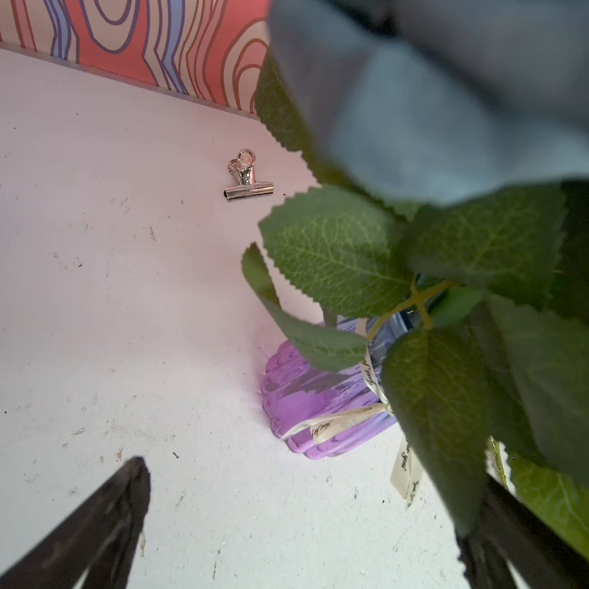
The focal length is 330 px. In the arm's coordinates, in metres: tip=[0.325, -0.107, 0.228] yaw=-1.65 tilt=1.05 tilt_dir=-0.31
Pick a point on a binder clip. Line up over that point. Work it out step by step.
Binder clip: pixel (248, 178)
Going straight down, the gripper lands at: (195, 490)
Gap right in the picture ≈ 0.014 m
Gap up in the picture ≈ 0.323 m
Picture right, in the arm's axes = (cos(yaw), sin(yaw)) = (cos(-1.65), sin(-1.65)) = (-0.079, -0.997)
Picture up, in the arm's axes = (-sin(yaw), cos(yaw)) = (0.997, -0.079)
Move = gap right · picture right + gap up · picture up = 0.014 · (-0.079, -0.997) + 0.323 · (0.997, -0.079) = (0.321, -0.039) m
Goal = tip + move = (0.325, -0.107) + (0.321, -0.039) = (0.646, -0.146) m
Length of the move = √(0.321² + (-0.039)²) = 0.323 m
Already lined up (within 0.02 m)? 0.323 ≥ 0.02, so no
